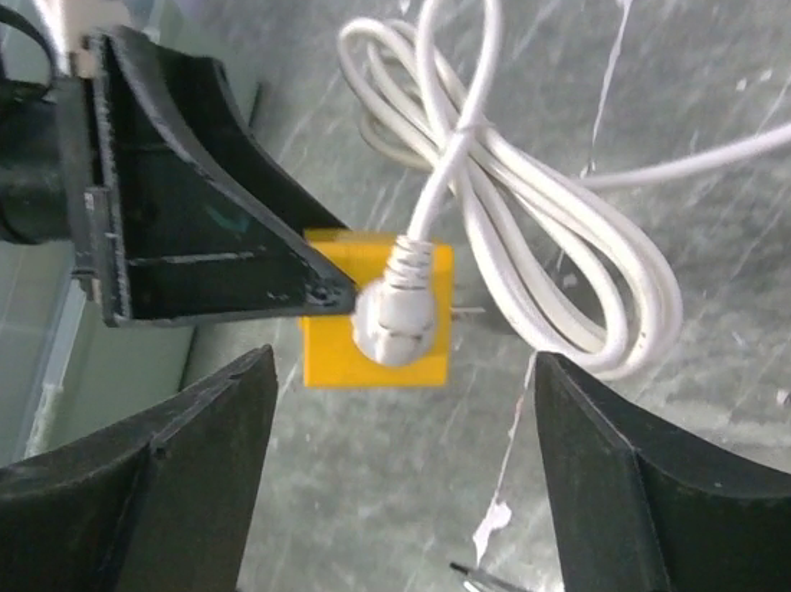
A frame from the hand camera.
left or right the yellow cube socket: left
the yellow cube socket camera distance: 9.7 in
